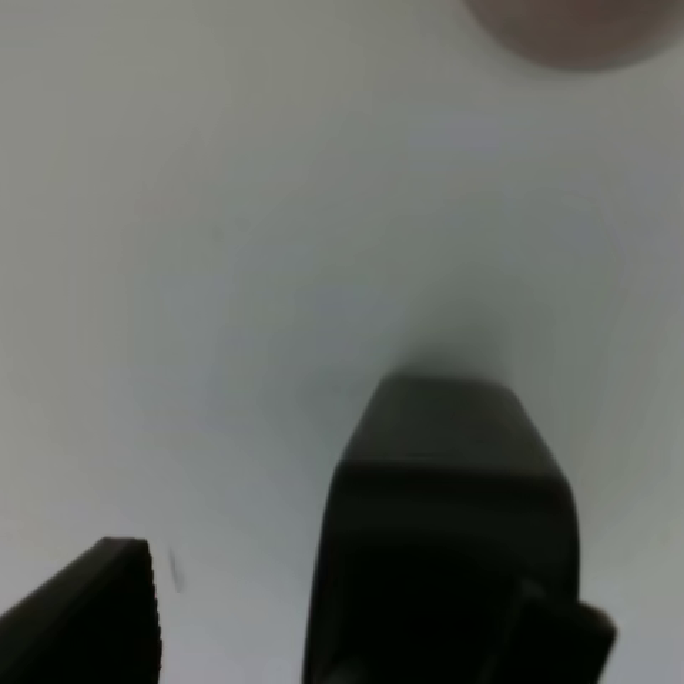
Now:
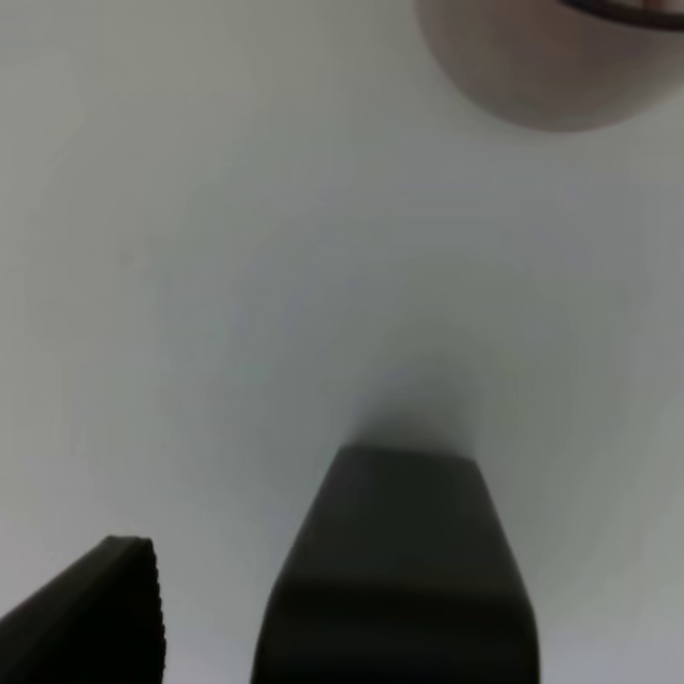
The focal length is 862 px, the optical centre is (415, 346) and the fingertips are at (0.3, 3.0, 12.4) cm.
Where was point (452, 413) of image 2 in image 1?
[488, 349]
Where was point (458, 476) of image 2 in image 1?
[495, 398]
